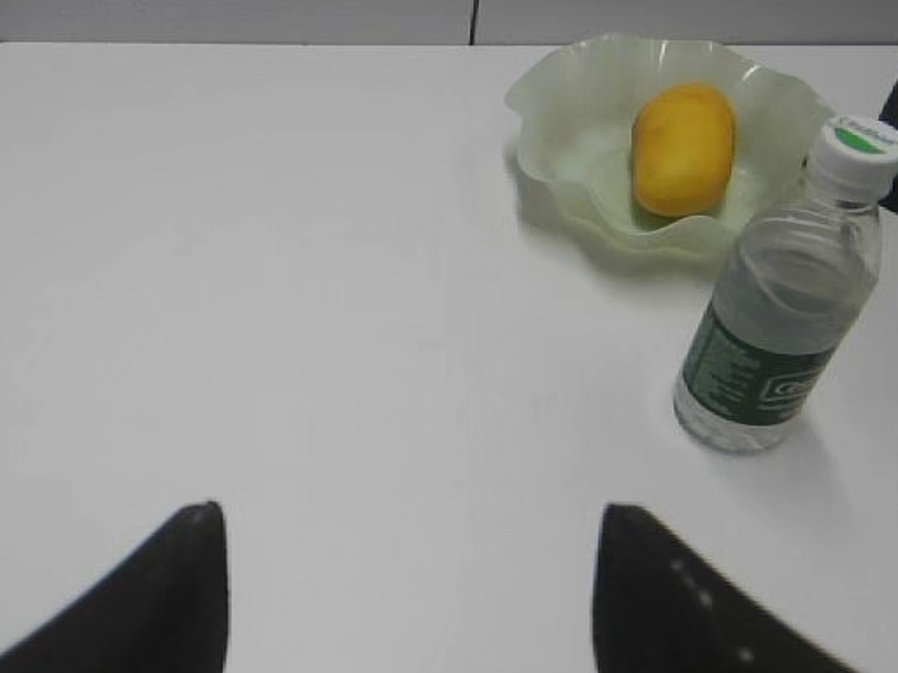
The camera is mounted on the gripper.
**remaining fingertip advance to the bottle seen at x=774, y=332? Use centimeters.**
roughly 24.4 cm

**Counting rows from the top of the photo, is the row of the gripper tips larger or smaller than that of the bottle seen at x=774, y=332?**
larger

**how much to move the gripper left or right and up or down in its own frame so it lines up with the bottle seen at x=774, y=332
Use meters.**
right 0.159 m / down 0.058 m

